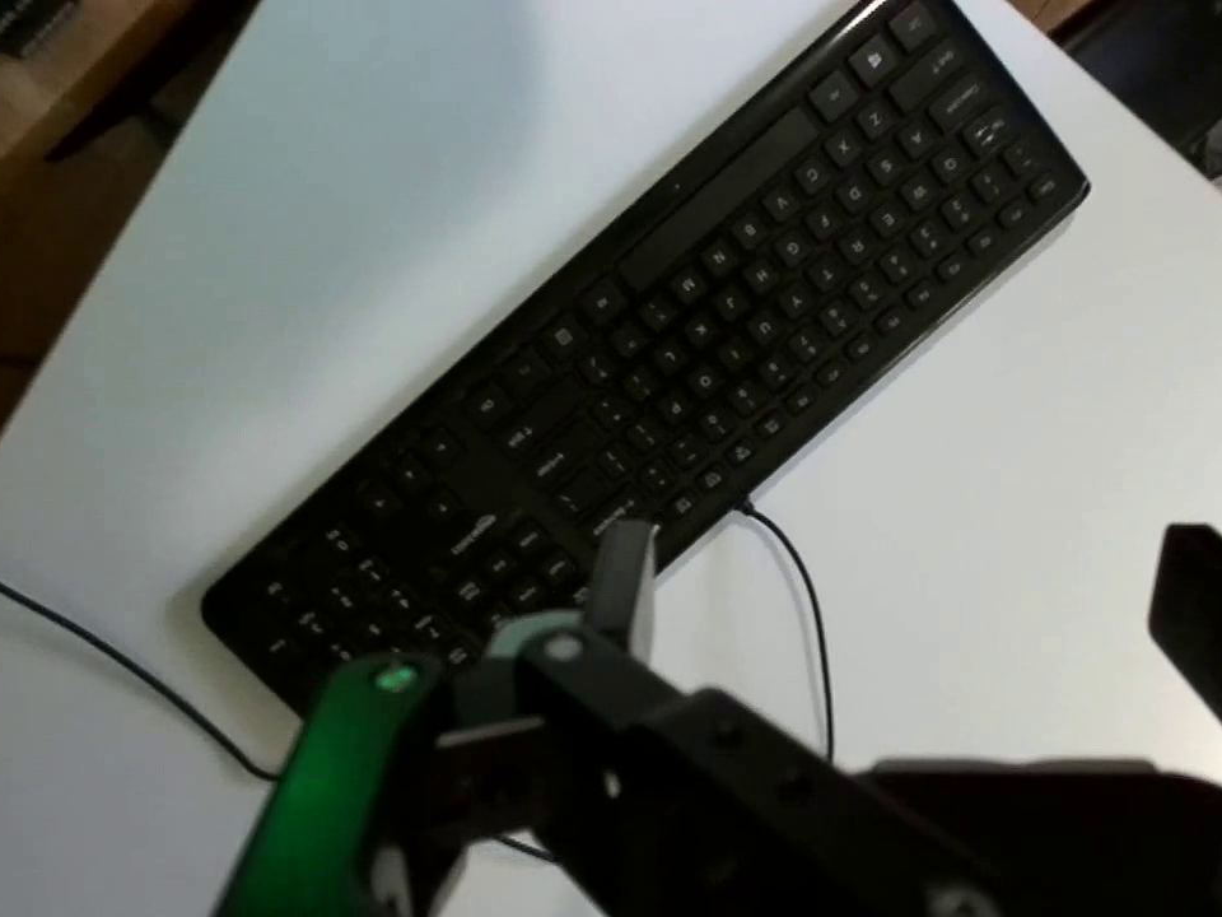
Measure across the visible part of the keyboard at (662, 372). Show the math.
Real size ≈ 44.8 cm
Opposite edges: (287, 702), (1006, 72)
Size in the image = √((1006 − 287)² + (702 − 72)²) = 956 px
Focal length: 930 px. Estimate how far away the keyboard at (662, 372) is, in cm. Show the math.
Distance from the camera = focal length × real size ÷ size in the image = 930 × 44.8 ÷ 956 = 43.6 cm
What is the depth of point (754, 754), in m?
0.09
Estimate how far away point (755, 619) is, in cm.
49.0
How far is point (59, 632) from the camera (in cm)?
44.4
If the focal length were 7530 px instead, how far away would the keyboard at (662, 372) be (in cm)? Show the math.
Distance from the camera = focal length × real size ÷ size in the image = 7530 × 44.8 ÷ 956 = 352.9 cm
